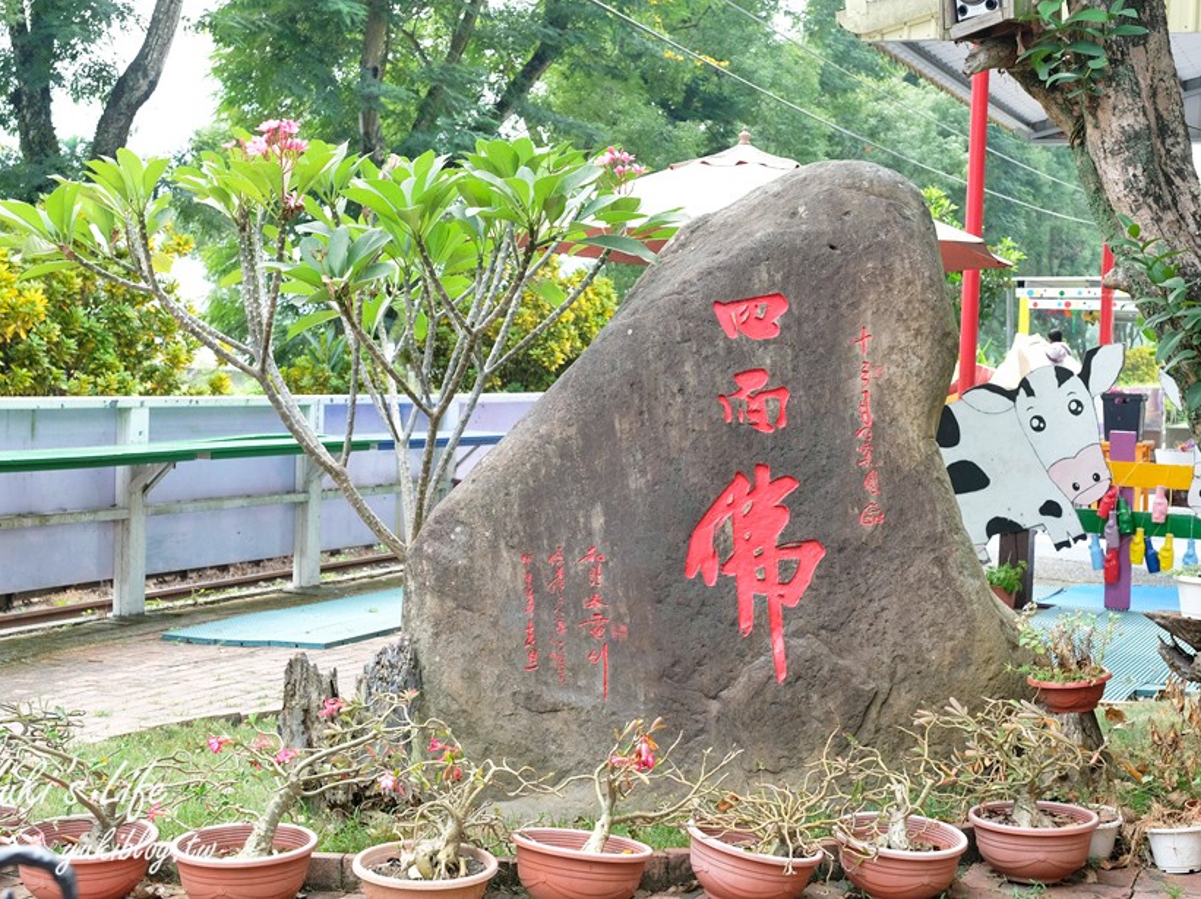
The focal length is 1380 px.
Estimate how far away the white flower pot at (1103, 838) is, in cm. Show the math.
Endpoints: (1110, 806), (1101, 863)
Real size ≈ 17.2 cm
Apparent size = √((1110 − 1101)² + (863 − 806)²) = 58 px
Depth = focal length × real size / apparent size = 1380 × 17.2 / 58 = 409.2 cm
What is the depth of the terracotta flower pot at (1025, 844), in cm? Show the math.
Endpoints: (968, 821), (1099, 821)
Real size ≈ 37.0 cm
Apparent size = 1099 − 968 = 131 px
Depth = focal length × real size / apparent size = 1380 × 37.0 / 131 = 389.8 cm
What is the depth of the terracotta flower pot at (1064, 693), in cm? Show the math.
Endpoints: (1027, 682), (1112, 676)
Real size ≈ 27.9 cm
Apparent size = √((1112 − 1027)² + (682 − 676)²) = 85 px
Depth = focal length × real size / apparent size = 1380 × 27.9 / 85 = 453.0 cm
